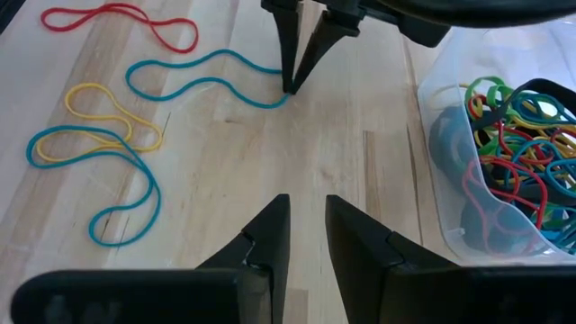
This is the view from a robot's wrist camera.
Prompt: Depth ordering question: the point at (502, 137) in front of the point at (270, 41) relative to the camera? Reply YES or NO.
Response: YES

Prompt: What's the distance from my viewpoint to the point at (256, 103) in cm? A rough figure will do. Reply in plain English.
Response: That's 26 cm.

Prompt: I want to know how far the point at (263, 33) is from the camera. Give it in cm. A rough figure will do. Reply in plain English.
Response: The camera is 29 cm from the point at (263, 33).

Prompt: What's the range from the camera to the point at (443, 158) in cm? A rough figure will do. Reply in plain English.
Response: It's roughly 25 cm from the lens.

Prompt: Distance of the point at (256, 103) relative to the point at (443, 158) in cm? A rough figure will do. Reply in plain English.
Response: Around 17 cm.

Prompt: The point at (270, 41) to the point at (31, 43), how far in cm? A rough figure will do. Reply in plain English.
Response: Around 21 cm, point to point.

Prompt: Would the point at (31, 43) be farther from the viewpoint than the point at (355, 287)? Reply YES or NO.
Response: YES

